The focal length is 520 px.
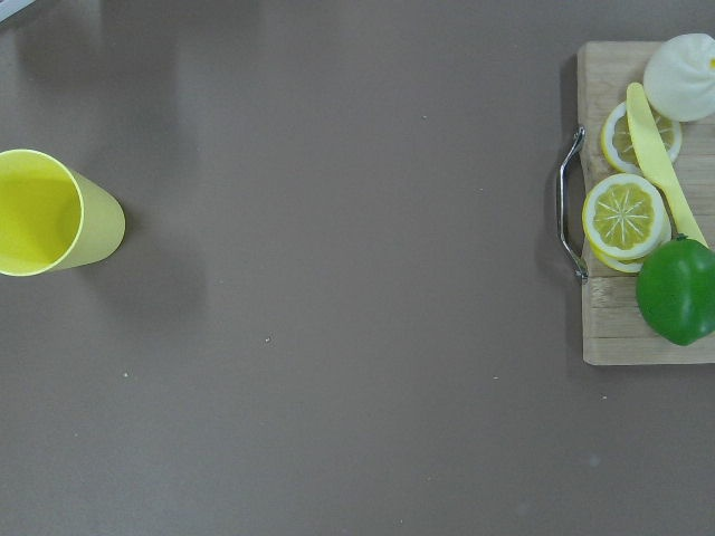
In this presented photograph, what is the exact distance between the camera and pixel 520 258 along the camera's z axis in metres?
0.39

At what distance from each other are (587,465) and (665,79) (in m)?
0.28

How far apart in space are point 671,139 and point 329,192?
0.25 m

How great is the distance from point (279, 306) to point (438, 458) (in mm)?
162

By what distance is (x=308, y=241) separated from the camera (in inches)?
15.18

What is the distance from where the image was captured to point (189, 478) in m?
0.38

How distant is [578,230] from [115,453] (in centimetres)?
37.9

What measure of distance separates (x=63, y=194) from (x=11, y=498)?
0.739ft

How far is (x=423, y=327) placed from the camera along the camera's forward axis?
385 millimetres

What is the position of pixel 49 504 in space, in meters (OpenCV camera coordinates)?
(-0.225, 0.171, 0.377)

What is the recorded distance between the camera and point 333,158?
388 mm

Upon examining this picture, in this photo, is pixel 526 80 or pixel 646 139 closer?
pixel 646 139

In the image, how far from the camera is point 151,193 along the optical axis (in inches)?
15.16

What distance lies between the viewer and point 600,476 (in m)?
0.39

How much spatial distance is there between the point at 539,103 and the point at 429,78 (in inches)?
3.32

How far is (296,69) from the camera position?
0.39m

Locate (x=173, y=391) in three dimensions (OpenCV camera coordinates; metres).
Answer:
(-0.135, 0.088, 0.381)

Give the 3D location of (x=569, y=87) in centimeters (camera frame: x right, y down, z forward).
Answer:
(15.9, -13.8, 39.1)

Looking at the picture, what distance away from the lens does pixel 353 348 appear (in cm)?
38.4
